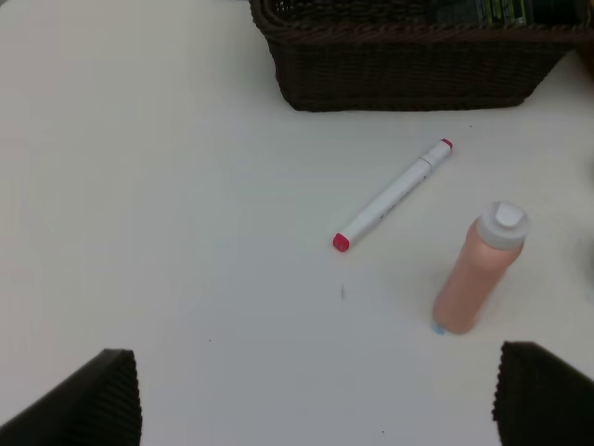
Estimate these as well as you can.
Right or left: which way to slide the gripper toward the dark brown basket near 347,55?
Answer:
Right.
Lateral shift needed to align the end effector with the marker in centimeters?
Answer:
Right 5.6 cm.
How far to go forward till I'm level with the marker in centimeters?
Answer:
Approx. 31.5 cm.
